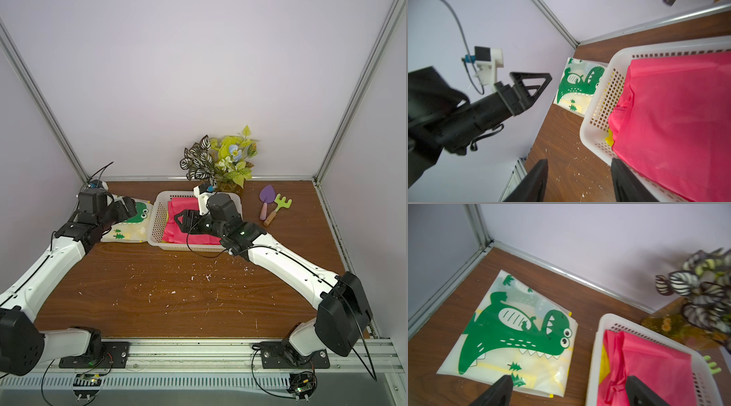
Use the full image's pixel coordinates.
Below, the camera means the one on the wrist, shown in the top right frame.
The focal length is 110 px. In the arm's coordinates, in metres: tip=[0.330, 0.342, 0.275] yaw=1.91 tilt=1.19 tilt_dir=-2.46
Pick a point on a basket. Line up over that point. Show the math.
Basket: pixel (587, 134)
Where the gripper would land: (637, 176)
Gap right in the image: about -0.095 m
Gap up in the image: about 0.092 m
Image right, in the arm's axes = (cos(yaw), sin(yaw)) = (cos(1.91), sin(1.91)) = (-0.333, 0.943)
Image up, in the arm's axes = (-sin(yaw), cos(yaw)) = (-0.943, -0.333)
Move = gap right * image right + gap up * image up = -0.095 * (-0.333, 0.943) + 0.092 * (-0.943, -0.333) = (-0.055, -0.120) m
Goal = tip + move = (0.330, 0.342) + (-0.055, -0.120) = (0.275, 0.222) m
Distance to move = sqrt((-0.055)^2 + (-0.120)^2) = 0.132 m
Lined up already (within 0.02 m)? 0.132 >= 0.02, so no
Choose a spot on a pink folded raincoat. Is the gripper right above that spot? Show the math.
Pink folded raincoat: pixel (678, 105)
Where the gripper would land: (637, 176)
Gap right in the image: about 0.099 m
Gap up in the image: about 0.099 m
Image right, in the arm's axes = (cos(yaw), sin(yaw)) = (cos(1.91), sin(1.91)) = (-0.333, 0.943)
Image up, in the arm's axes = (-sin(yaw), cos(yaw)) = (-0.943, -0.333)
Move = gap right * image right + gap up * image up = 0.099 * (-0.333, 0.943) + 0.099 * (-0.943, -0.333) = (-0.126, 0.060) m
Goal = tip + move = (0.330, 0.342) + (-0.126, 0.060) = (0.204, 0.402) m
Distance to move = sqrt((-0.126)^2 + 0.060^2) = 0.140 m
Lined up (within 0.02 m)? 0.140 >= 0.02, so no
